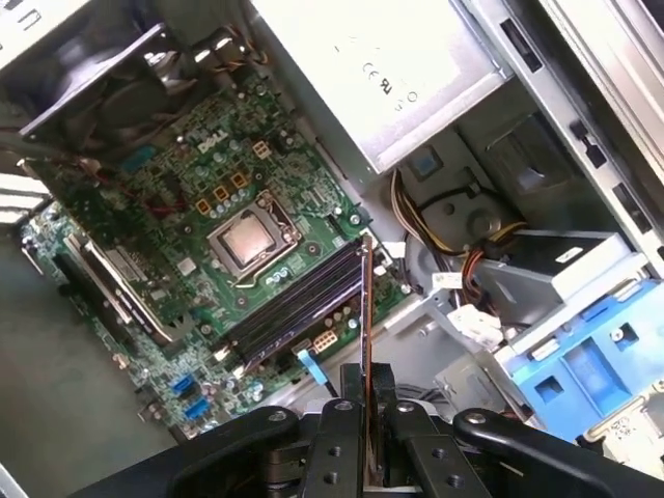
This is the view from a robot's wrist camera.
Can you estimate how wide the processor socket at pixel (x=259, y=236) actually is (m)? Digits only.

0.067

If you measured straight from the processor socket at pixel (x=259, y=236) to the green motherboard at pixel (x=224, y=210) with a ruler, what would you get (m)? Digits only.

0.037

